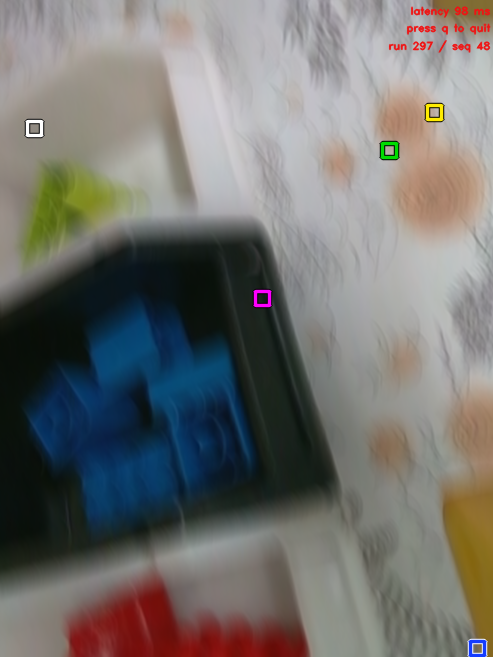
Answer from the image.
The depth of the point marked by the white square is thirty-two centimetres.
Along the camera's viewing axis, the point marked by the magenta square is twenty-six centimetres out.
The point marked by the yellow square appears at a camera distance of twenty-six centimetres.
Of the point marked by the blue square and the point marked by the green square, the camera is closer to the point marked by the blue square.
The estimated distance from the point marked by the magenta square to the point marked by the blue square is sixteen centimetres.
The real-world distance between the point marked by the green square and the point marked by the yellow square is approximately three centimetres.
